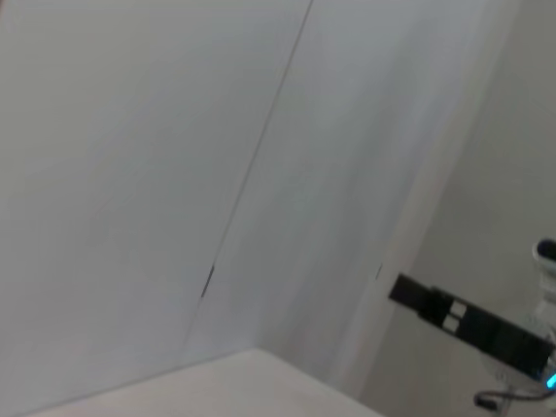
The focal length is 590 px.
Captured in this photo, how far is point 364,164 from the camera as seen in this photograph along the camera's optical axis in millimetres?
1056

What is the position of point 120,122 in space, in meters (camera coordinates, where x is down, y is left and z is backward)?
(-0.073, 0.134, -0.500)

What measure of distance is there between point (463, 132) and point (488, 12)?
35.1 cm

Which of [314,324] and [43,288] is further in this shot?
[314,324]

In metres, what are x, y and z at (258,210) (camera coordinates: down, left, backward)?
(0.003, 0.026, -0.776)

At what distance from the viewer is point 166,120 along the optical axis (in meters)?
0.552

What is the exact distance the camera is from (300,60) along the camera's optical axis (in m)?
0.724

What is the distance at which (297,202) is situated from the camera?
0.875m

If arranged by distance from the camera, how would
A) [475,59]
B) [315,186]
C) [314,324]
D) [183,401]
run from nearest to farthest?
[183,401] → [315,186] → [314,324] → [475,59]

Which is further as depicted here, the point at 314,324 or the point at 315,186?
the point at 314,324

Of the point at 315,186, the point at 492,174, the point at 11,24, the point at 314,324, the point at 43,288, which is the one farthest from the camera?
the point at 492,174

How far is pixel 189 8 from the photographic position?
0.523 metres

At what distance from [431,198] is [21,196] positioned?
1.308 meters

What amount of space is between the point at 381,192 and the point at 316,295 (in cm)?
25.4

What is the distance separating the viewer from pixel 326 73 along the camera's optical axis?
795 millimetres

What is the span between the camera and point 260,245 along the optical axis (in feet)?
2.695

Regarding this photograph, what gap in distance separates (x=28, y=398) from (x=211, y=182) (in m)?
0.278

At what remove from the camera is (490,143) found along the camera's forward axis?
65.16 inches

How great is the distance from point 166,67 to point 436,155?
3.502ft

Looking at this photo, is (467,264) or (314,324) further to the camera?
(467,264)

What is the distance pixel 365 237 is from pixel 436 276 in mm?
567

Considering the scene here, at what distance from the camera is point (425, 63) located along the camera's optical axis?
1.122m

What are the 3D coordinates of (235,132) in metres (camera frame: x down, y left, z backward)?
(-0.085, 0.047, -0.660)
